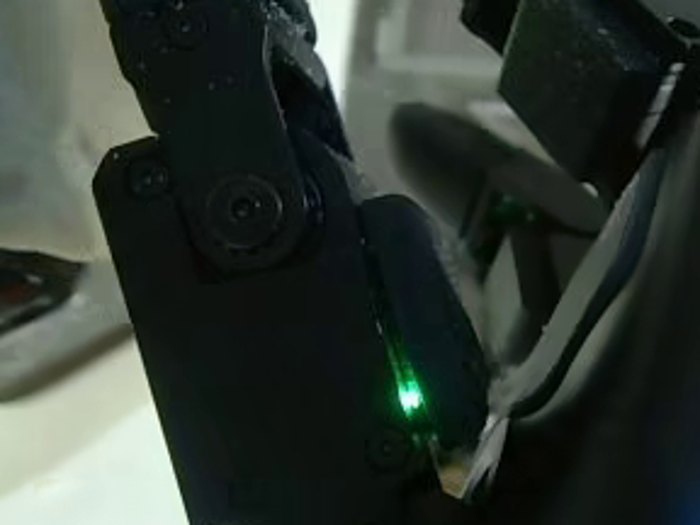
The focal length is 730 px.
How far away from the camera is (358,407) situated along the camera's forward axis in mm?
73

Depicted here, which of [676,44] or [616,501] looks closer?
[616,501]

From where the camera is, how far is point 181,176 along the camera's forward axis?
0.254 feet

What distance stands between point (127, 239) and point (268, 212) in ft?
0.049

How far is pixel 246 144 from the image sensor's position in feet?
0.254

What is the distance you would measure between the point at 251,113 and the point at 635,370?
46 millimetres

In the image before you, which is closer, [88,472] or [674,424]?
[674,424]

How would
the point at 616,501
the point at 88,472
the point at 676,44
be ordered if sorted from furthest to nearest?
the point at 88,472, the point at 676,44, the point at 616,501

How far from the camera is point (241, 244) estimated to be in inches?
2.98

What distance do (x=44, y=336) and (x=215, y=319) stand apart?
68 millimetres

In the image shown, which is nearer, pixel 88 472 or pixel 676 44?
pixel 676 44

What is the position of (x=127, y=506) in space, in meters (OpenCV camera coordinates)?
(-0.118, 0.133, 0.420)

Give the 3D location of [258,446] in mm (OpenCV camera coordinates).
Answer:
(-9, 18, 74)

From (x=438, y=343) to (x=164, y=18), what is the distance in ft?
0.147

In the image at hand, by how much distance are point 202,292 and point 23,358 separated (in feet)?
0.214

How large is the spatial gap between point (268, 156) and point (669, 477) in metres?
0.049

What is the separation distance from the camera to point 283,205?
0.249ft

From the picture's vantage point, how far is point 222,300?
0.252 ft

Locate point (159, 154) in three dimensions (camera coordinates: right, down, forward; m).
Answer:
(-0.019, -0.011, 0.080)

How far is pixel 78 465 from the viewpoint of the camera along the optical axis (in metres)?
0.381

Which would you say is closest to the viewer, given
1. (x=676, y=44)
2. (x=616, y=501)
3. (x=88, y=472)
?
(x=616, y=501)

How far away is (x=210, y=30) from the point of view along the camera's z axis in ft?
0.264

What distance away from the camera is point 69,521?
1.244 feet
